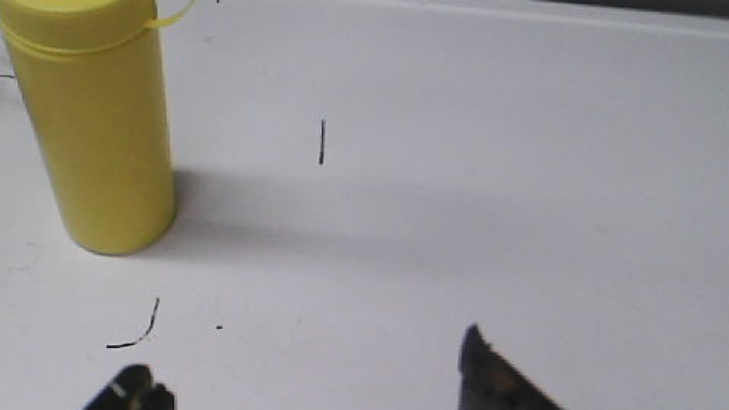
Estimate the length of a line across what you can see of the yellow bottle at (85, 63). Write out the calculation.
Actual size ≈ 6.1 cm
Endpoints: (19, 85), (158, 41)
Apparent size = √((158 - 19)² + (85 - 41)²) = 146 px
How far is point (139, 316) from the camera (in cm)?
37.8
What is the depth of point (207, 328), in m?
0.377
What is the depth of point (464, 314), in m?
0.394
